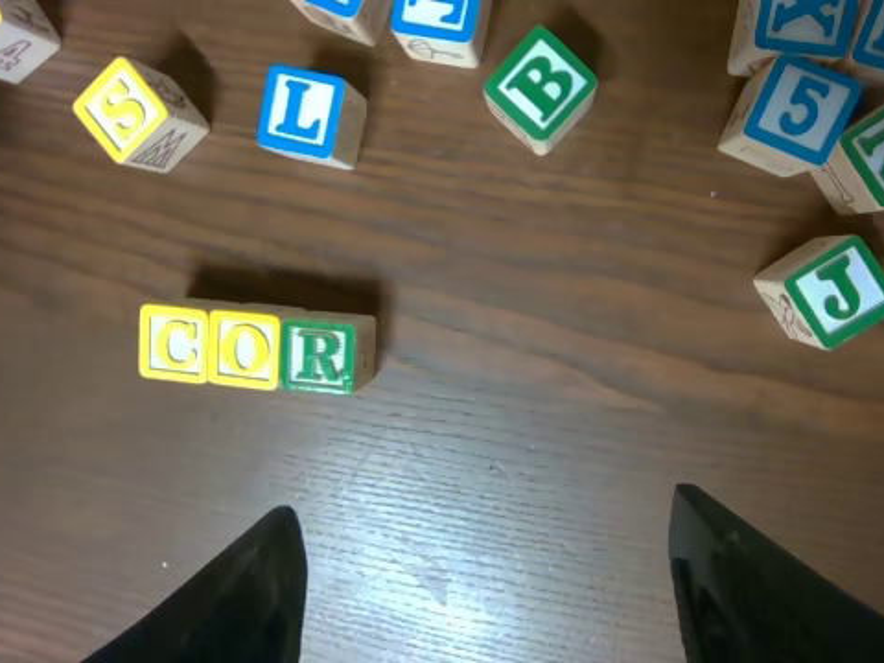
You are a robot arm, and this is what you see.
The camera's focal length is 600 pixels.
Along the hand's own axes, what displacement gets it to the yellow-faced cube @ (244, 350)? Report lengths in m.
Using the gripper's own axes, the move from the fingertips to the yellow-faced cube @ (244, 350) is 0.089 metres left, 0.034 metres down and 0.137 metres forward.
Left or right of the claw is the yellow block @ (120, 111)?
Left for the yellow block @ (120, 111).
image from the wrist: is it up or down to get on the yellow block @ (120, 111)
Up, toward the yellow block @ (120, 111).
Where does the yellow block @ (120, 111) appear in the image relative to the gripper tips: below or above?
In the image, the yellow block @ (120, 111) is above the gripper tips.
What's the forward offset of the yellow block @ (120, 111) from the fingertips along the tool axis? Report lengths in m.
Still 0.171 metres.
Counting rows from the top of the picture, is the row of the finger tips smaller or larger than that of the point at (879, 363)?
The row number is larger for the finger tips.
